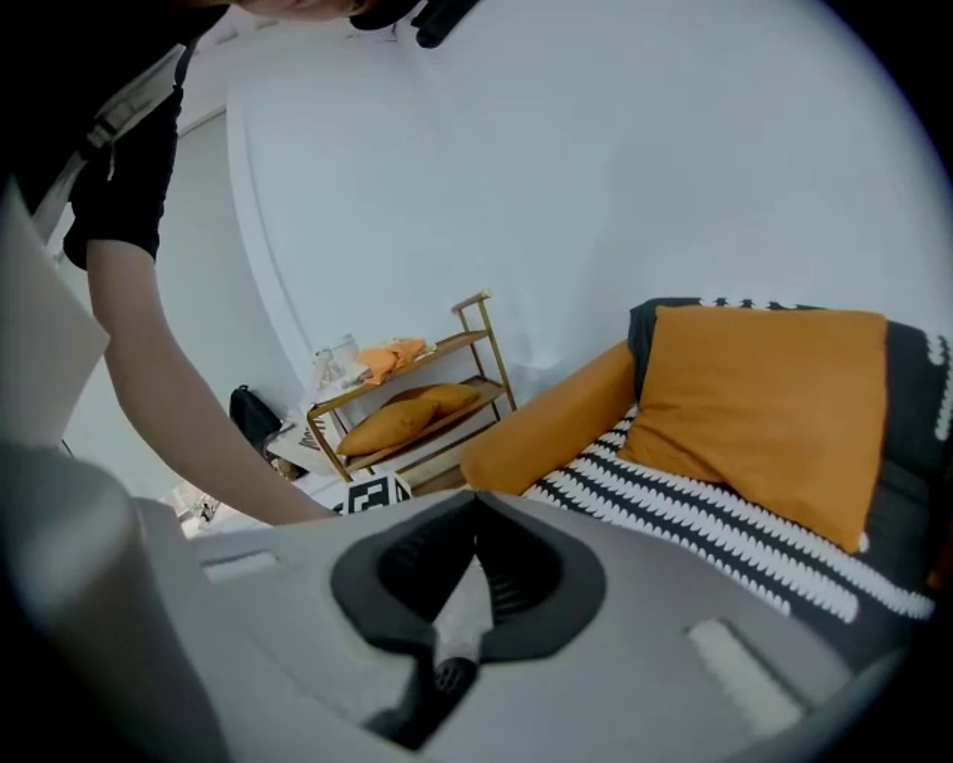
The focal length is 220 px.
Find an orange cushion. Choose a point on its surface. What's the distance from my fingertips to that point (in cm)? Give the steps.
Where the fingertips would meet: pixel (463, 485), depth ≈ 10.7 cm
Orange cushion: pixel (398, 422), depth ≈ 65.0 cm
Forward = object depth − fingertip depth = 65.0 − 10.7 = 54.3 cm
Right of the fingertips ≈ -23.1 cm
Down from the fingertips ≈ 7.6 cm
Total distance = √(forward² + right² + down²) = √(54.3² + (-23.1)² + 7.6²) = 59.5 cm
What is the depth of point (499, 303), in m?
1.136
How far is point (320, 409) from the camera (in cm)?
59.1
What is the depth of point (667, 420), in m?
0.366
